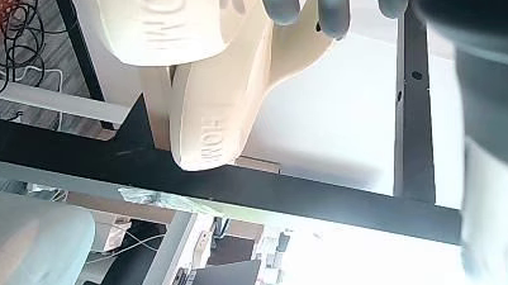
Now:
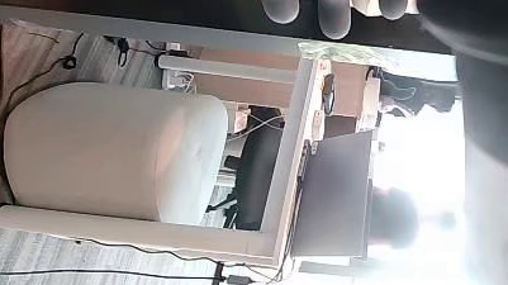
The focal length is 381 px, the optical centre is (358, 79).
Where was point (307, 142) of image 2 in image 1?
[181, 271]
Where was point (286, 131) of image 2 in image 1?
[159, 256]
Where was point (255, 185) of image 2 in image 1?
out of view
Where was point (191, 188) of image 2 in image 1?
out of view
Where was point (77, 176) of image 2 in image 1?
out of view
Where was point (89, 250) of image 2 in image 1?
out of view
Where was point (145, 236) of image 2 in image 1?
out of view
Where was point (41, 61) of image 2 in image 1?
out of view
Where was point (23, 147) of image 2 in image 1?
out of view
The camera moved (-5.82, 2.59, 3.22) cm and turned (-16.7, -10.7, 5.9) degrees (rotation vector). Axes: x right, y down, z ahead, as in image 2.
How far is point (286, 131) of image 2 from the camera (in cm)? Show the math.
In image 1: (159, 256)
Lens distortion: small
With the camera's turn undone = (159, 256) rotated by (16.7, 10.7, -5.9) degrees = (266, 140)
Disparity in x = 266 - 286 = -20 px
Pixels from centre = 266 - 358 = -92 px
Depth = (focal length * move right - pixels from centre * move ahead) / disparity = (381 * (-5.82) - (-92) * 3.22) / (-20) = (-2217.42 - (-296.24)) / (-20) = -1921.18 / (-20) = 96.1 cm
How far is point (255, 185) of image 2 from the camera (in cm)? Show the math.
In image 1: out of view, so can't triangulate
Estimated depth ≈ 118.2 cm
